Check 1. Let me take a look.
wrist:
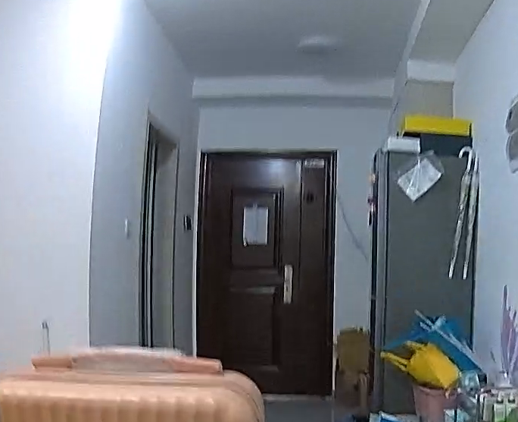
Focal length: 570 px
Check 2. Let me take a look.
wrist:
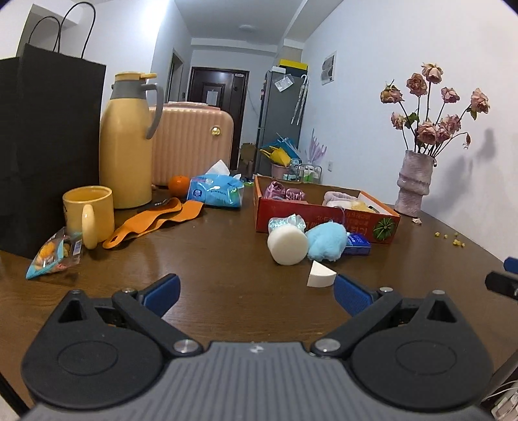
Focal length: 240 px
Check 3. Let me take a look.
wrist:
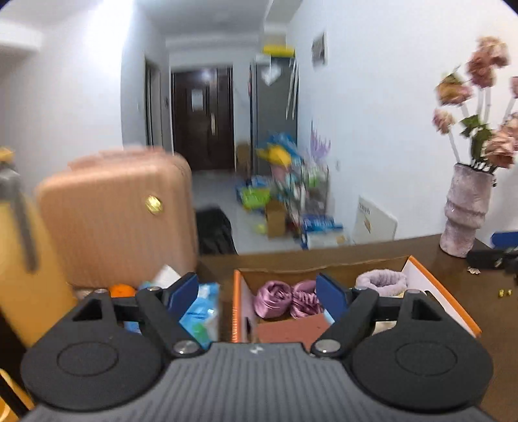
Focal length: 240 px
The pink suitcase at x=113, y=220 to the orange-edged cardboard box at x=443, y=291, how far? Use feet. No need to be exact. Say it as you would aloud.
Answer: Two feet.
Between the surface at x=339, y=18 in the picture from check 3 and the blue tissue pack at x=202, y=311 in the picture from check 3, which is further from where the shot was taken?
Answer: The surface at x=339, y=18 in the picture from check 3.
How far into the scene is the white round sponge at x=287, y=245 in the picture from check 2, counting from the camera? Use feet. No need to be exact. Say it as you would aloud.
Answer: One foot.
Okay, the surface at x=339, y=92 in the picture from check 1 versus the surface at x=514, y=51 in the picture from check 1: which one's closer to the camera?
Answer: The surface at x=514, y=51 in the picture from check 1.
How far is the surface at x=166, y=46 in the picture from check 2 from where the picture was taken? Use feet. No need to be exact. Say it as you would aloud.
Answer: Eight feet.
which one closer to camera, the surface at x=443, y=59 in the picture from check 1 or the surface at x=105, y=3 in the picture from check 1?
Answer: The surface at x=105, y=3 in the picture from check 1.
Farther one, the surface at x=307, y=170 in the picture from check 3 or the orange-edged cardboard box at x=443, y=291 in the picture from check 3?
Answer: The surface at x=307, y=170 in the picture from check 3.
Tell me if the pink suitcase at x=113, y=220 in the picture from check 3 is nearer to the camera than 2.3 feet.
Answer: Yes.
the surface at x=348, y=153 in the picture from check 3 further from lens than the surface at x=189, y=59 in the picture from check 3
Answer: No.
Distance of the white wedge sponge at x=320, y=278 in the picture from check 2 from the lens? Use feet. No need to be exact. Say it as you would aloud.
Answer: One foot.
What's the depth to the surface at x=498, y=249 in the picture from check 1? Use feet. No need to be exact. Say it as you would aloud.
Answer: Eight feet.
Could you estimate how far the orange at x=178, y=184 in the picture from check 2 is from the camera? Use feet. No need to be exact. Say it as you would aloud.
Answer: Two feet.
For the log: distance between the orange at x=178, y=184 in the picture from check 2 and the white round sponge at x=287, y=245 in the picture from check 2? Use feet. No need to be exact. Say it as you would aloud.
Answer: One foot.
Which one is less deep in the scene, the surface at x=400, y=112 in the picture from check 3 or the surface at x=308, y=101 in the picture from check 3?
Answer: The surface at x=400, y=112 in the picture from check 3.
